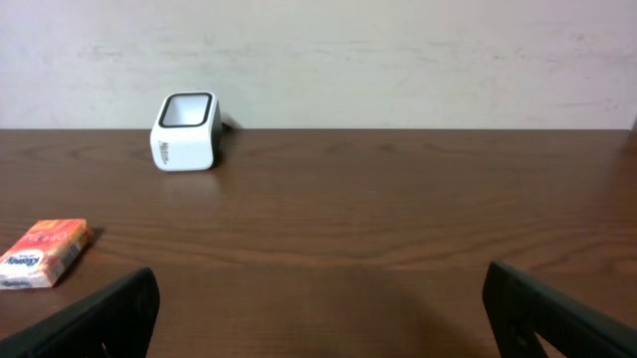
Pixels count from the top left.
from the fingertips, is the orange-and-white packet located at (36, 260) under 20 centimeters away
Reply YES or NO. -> NO
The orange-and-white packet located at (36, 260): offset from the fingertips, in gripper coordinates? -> 25.6 centimeters to the left, 11.9 centimeters down and 16.1 centimeters forward
